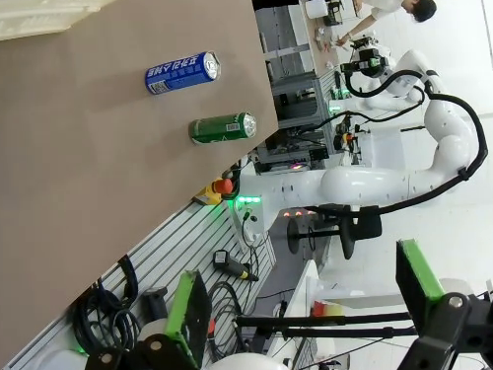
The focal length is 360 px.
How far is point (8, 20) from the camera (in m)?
0.28
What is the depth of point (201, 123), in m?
0.71
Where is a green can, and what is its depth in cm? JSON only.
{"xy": [238, 125], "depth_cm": 67.8}
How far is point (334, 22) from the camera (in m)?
2.77
